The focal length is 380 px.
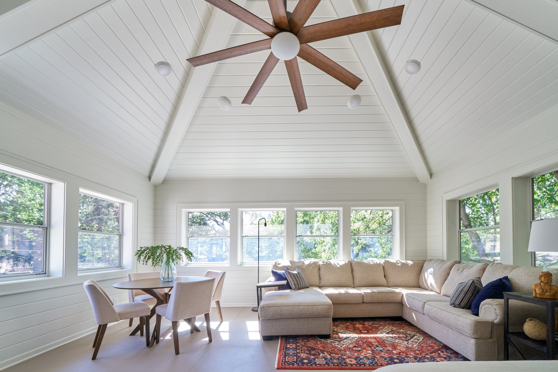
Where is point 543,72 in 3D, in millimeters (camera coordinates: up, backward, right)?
(1036, -3423, 2410)

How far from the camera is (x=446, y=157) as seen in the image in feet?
19.0

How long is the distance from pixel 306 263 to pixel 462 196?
2686 millimetres

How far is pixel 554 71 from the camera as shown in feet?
11.0

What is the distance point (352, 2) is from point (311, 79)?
1.14 metres

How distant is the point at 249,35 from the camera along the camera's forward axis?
15.3ft

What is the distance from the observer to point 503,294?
12.0 ft

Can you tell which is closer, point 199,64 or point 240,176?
point 199,64

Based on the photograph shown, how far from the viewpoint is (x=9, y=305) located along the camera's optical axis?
3.59 m

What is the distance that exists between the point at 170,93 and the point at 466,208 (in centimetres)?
472

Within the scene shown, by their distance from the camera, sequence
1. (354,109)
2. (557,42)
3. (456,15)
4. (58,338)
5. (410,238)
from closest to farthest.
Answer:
(557,42), (456,15), (58,338), (354,109), (410,238)

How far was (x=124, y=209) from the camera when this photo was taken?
6226 mm

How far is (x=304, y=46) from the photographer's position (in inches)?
113

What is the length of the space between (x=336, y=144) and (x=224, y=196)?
91.3 inches

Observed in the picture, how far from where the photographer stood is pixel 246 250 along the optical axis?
7.12 m

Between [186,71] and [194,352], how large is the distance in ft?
11.2

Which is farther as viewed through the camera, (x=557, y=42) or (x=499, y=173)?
(x=499, y=173)

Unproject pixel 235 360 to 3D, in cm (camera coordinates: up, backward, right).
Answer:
(-174, -376, -43)

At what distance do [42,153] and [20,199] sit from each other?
0.54 meters

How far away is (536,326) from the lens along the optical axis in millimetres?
3137

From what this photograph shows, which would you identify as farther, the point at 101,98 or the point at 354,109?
the point at 354,109

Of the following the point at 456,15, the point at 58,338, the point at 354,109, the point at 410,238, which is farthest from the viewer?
the point at 410,238

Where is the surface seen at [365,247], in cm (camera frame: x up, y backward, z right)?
(-114, -702, 161)
